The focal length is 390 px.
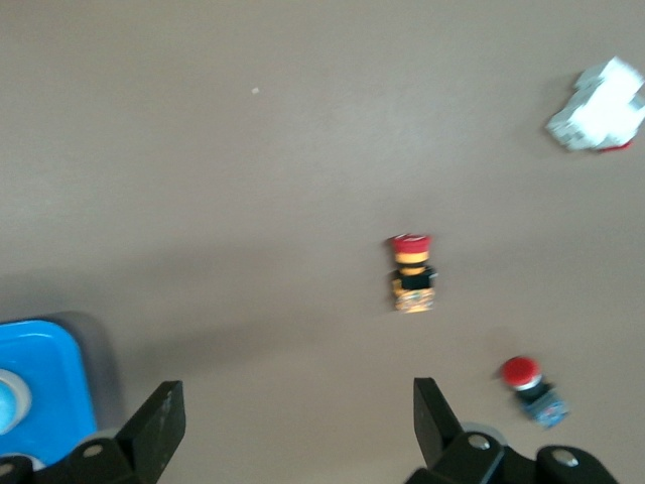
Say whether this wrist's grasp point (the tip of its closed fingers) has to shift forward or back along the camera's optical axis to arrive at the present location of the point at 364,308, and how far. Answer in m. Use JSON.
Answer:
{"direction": "forward", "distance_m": 0.255}

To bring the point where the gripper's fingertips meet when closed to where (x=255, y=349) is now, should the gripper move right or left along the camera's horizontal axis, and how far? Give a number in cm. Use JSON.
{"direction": "left", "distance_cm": 6.2}

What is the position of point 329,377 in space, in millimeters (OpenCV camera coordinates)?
(5, 146, 424)

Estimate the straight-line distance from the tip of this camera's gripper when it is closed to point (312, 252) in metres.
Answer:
0.247

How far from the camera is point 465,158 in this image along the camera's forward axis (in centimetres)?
41.3

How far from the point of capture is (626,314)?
0.457 metres

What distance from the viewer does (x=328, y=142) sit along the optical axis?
0.394m

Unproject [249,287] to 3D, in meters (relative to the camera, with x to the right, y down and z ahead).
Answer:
(-0.078, 0.046, 0.402)

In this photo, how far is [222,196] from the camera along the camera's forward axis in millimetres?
388

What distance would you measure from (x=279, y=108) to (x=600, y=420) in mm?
524

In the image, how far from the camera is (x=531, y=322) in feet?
1.458

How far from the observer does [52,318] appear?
38.3 cm

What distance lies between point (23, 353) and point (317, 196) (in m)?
0.330

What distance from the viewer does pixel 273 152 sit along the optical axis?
1.276 ft

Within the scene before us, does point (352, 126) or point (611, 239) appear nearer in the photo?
point (352, 126)

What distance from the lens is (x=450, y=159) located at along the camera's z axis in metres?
0.411

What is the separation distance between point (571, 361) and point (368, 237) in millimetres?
290

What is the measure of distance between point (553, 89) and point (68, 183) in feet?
1.657

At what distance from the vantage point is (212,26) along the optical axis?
368mm

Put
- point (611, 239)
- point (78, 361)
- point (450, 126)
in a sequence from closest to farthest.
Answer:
point (78, 361) → point (450, 126) → point (611, 239)

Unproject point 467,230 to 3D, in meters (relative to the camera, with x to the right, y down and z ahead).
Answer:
(0.154, -0.014, 0.422)

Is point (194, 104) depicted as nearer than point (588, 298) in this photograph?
Yes

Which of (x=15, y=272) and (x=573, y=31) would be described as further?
(x=573, y=31)

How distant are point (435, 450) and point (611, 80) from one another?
431 mm

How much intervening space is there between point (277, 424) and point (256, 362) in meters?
0.075

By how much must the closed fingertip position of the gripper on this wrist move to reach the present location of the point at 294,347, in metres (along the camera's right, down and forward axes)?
(-0.021, 0.051, 0.252)

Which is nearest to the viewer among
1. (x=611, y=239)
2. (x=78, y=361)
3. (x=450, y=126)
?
(x=78, y=361)
